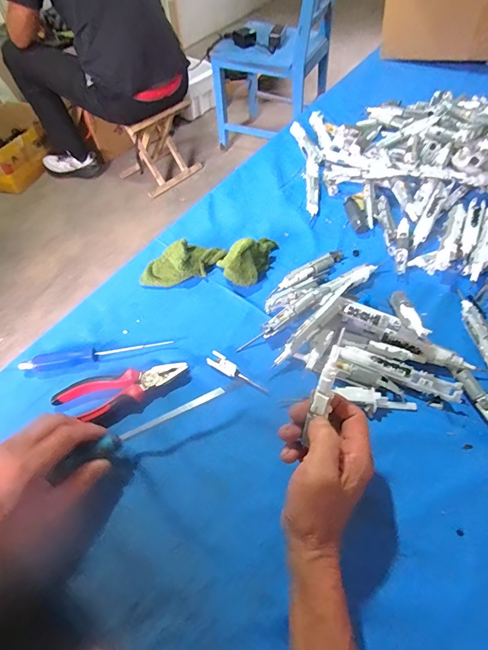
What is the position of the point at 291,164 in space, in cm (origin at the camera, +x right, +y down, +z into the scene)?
(9.0, -30.4, 68.8)

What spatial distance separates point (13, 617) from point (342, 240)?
612 millimetres

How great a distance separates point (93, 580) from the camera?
335 mm

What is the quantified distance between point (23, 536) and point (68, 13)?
1.523 metres

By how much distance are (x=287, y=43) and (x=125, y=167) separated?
87.7 cm

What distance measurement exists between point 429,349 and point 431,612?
0.256m

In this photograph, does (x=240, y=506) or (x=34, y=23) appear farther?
(x=34, y=23)

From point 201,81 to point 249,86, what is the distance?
0.274m

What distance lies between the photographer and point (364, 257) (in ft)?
1.819

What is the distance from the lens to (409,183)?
24.26 inches

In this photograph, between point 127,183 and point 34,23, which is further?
point 127,183

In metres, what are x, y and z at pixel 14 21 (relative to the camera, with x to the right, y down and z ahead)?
(-0.796, -1.056, 1.266)

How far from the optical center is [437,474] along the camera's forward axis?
37.6cm

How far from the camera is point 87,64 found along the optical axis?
1.297m

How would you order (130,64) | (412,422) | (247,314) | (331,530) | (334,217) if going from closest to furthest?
(331,530) → (412,422) → (247,314) → (334,217) → (130,64)

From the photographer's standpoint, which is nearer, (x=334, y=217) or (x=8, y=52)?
(x=334, y=217)

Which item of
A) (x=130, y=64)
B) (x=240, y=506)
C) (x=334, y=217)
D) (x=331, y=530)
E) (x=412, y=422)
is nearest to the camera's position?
(x=331, y=530)

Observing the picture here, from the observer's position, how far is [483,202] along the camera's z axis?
553 mm

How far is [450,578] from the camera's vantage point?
12.92 inches

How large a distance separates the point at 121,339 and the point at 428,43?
98.5 cm

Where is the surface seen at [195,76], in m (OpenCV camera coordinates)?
(-0.255, -1.308, 1.914)

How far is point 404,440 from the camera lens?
0.396 meters

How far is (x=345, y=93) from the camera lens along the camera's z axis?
837mm
